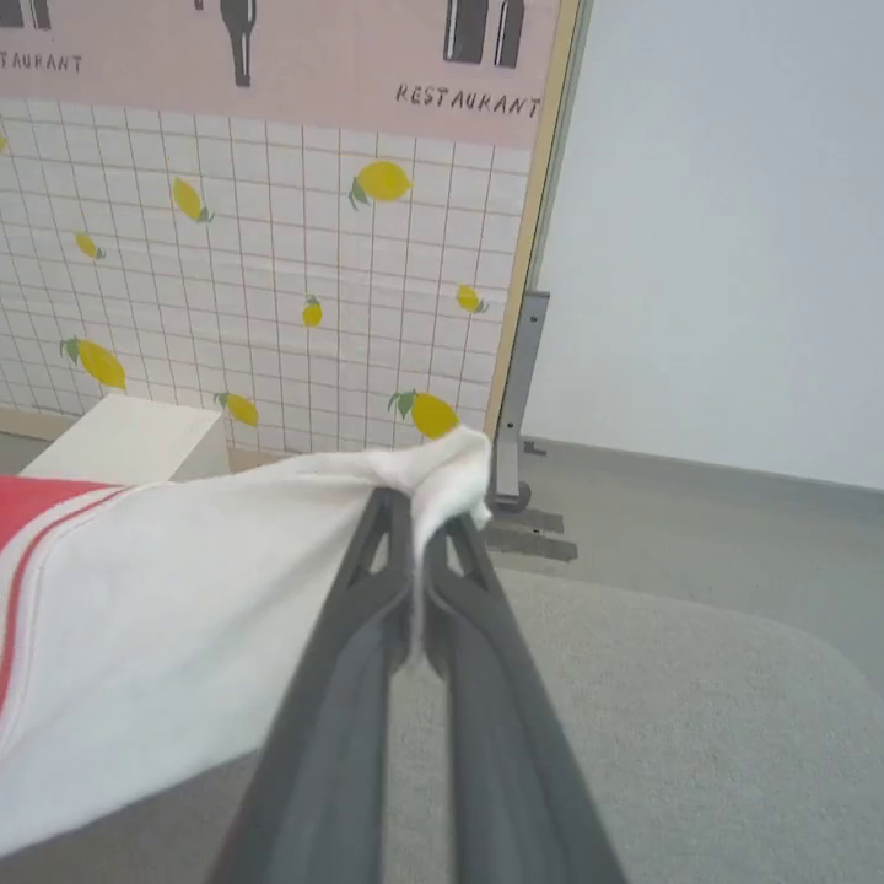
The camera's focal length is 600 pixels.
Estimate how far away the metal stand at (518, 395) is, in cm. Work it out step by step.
Physical size ≈ 34.3 cm
Opposite edges: (508, 510), (529, 291)
Size in the image = √((529 - 508)² + (510 - 291)²) = 220 px
Distance = focal length × physical size / size in the image = 600 × 34.3 / 220 = 93.5 cm
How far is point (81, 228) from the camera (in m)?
0.839
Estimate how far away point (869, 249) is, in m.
0.803
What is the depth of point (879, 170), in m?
0.750
